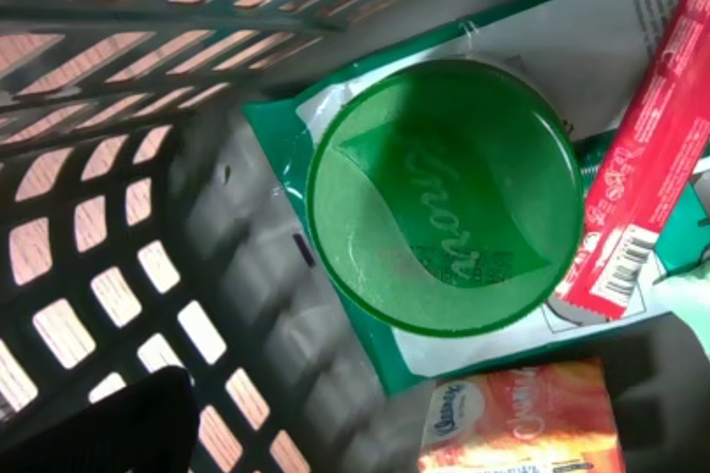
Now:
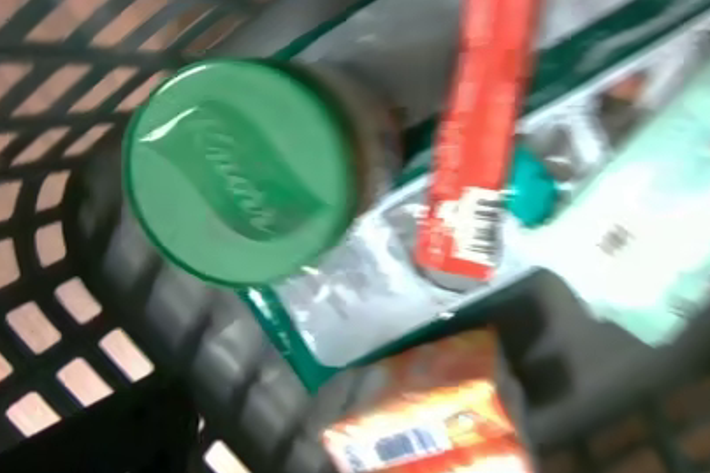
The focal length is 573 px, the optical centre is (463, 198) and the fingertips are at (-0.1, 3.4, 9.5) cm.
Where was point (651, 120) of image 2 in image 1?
out of view
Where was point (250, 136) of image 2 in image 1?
[475, 171]
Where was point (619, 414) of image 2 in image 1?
out of view
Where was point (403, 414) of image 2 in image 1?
[510, 452]
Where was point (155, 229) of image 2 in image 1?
[326, 247]
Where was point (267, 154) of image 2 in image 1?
[488, 195]
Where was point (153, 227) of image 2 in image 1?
[324, 245]
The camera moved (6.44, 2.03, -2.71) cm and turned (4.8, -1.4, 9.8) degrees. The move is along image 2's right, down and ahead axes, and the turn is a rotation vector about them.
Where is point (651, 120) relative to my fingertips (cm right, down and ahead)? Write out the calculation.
Same point in image 1: out of view, so can't triangulate
Depth ≈ 22.0 cm
Right of the camera = (x - centre x) · depth / focal length = (651 - 463) · 22.0 / 573 = 7.2 cm
Down from the camera = (y - centre y) · depth / focal length = (120 - 198) · 22.0 / 573 = -3.0 cm
Offset = (right, down, depth) - fingertips = (7.2, -3.0, 22.0) - (-0.1, 3.4, 9.5) = (7.3, -6.4, 12.5) cm
Between the fingers? no
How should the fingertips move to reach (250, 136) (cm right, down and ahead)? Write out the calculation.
Same point in image 1: (475, 171)
Lens distortion: small
Without the rotation = (475, 171) rotated by (-4.8, 1.4, -9.8) degrees = (488, 216)
Disparity in x = 488 - 250 = 238 px
Pixels from centre = 488 - 463 = 25 px
Depth = (focal length · move right - pixels from centre · move ahead) / disparity = (573 · 6.44 - 25 · (-2.71)) / 238 = (3690.12 - (-67.75)) / 238 = 3757.87 / 238 = 15.8 cm
Right of the camera = (x - centre x) · depth / focal length = (250 - 463) · 15.8 / 573 = -5.9 cm
Down from the camera = (y - centre y) · depth / focal length = (136 - 198) · 15.8 / 573 = -1.7 cm
Offset = (right, down, depth) - fingertips = (-5.9, -1.7, 15.8) - (-0.1, 3.4, 9.5) = (-5.8, -5.1, 6.3) cm
Between the fingers? no
